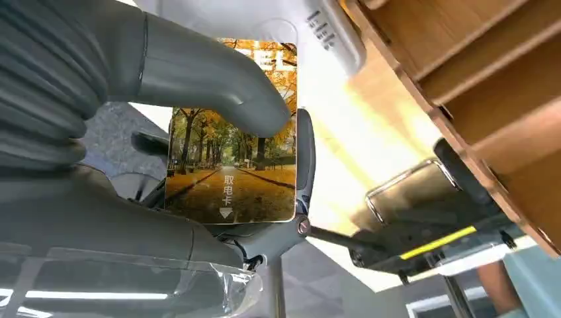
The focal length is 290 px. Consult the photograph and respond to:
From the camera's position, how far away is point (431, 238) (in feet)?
0.91

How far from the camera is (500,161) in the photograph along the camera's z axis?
0.630 feet

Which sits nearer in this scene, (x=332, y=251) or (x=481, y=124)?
(x=481, y=124)

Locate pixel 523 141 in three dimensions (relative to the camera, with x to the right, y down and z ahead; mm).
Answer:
(155, -13, 181)

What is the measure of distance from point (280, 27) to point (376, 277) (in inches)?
17.90

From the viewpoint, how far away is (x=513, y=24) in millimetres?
128

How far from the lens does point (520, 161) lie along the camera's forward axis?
0.19 m

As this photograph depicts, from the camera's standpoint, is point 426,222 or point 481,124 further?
point 426,222

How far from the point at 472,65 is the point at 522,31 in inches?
0.84

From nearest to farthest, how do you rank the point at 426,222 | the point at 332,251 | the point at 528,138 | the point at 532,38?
1. the point at 532,38
2. the point at 528,138
3. the point at 426,222
4. the point at 332,251

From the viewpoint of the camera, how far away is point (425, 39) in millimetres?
138

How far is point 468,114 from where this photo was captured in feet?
0.51

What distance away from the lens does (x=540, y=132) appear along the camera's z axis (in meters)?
0.18

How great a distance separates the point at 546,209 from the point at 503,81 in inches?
3.47

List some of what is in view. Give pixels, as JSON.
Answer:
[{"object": "card", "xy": [231, 169]}]

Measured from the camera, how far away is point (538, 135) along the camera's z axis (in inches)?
7.00

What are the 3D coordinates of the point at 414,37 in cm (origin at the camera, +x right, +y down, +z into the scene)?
(6.6, -6.2, 14.1)
